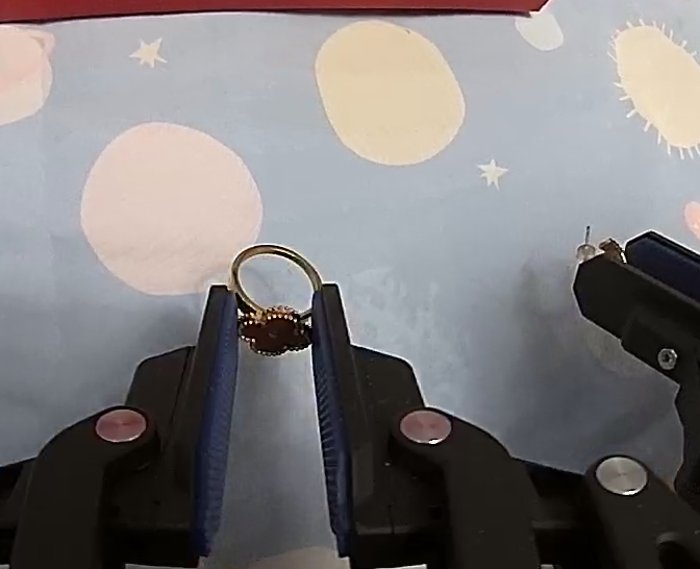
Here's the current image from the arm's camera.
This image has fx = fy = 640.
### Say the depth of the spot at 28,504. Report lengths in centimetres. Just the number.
6.5

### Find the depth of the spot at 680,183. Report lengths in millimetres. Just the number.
230

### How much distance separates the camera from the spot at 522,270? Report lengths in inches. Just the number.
7.6

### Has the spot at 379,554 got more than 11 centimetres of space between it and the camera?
Nope.

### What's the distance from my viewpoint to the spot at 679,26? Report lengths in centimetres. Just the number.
26.5

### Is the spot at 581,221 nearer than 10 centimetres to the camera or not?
Nope.

